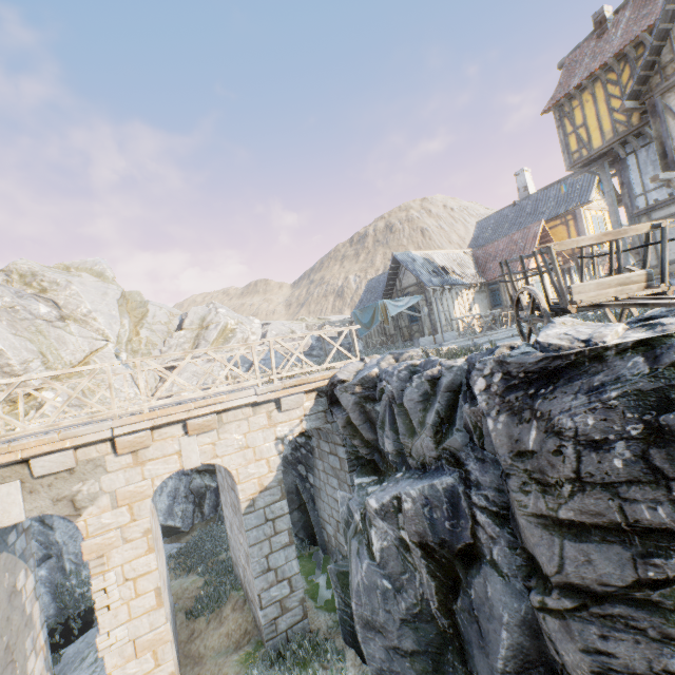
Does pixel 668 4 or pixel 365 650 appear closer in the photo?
pixel 365 650

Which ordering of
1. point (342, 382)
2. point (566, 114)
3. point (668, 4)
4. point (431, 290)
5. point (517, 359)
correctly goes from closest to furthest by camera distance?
point (517, 359) < point (342, 382) < point (668, 4) < point (566, 114) < point (431, 290)

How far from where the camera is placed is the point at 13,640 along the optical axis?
743cm

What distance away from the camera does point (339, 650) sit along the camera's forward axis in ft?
25.5

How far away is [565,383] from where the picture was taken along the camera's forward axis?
3918mm

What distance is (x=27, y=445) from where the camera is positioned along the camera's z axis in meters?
6.26

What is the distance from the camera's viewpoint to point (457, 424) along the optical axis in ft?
18.1

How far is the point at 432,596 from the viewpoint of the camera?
18.3 feet

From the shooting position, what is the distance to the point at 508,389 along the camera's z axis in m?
4.54

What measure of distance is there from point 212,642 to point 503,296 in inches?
883

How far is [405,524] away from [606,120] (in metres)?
17.8

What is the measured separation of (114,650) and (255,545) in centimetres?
308

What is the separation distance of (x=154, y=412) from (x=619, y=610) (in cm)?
792

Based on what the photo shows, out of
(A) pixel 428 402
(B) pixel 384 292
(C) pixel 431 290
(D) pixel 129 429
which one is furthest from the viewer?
(B) pixel 384 292

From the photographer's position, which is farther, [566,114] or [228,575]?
[566,114]

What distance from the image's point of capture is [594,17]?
1505 centimetres

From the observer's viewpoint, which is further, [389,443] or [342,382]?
[342,382]

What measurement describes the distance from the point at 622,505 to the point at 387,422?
4223 mm

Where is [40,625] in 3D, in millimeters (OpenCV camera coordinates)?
(-7773, 7552, 8836)

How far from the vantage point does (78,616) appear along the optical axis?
13359 millimetres

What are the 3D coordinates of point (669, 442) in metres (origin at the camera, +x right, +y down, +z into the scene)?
(3.11, 0.98, 3.17)

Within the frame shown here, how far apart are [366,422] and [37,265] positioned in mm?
29980

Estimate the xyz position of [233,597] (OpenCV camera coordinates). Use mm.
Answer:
(-3105, 7769, 10086)
